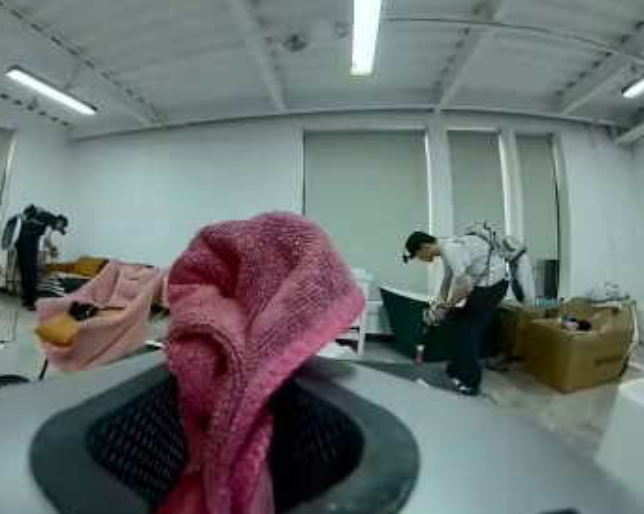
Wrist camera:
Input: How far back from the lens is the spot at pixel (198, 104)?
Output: 10 ft
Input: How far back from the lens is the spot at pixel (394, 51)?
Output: 8 ft
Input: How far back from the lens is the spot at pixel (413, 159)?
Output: 11 ft
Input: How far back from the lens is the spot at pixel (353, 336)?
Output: 10 ft
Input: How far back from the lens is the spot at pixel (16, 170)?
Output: 8 ft
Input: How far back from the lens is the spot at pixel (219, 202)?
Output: 11 ft
